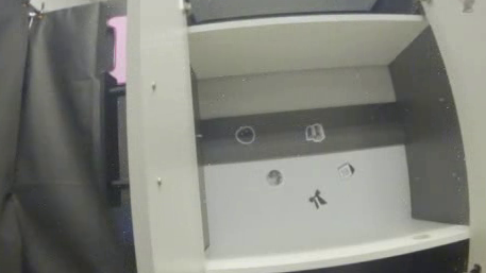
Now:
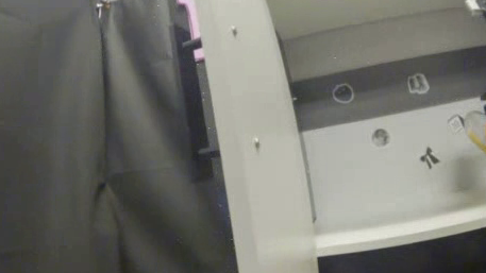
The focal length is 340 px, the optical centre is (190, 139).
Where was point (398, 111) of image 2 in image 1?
[293, 155]
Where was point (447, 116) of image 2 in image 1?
[338, 163]
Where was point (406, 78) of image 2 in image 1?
[305, 126]
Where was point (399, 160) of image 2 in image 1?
[289, 199]
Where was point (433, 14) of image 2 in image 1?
[341, 70]
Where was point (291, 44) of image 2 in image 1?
[205, 84]
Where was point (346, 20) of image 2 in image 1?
[259, 68]
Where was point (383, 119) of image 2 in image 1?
[279, 161]
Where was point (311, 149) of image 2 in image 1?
[209, 182]
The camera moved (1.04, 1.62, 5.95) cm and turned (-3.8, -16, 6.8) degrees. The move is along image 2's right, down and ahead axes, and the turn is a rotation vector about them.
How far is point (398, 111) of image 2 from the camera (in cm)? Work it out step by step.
Match in image 1: (293, 155)
Lens distortion: too large to triangulate
Depth ≈ 58.8 cm
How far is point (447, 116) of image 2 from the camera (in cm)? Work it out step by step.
Match in image 1: (338, 163)
Lens distortion: too large to triangulate
Depth ≈ 53.4 cm
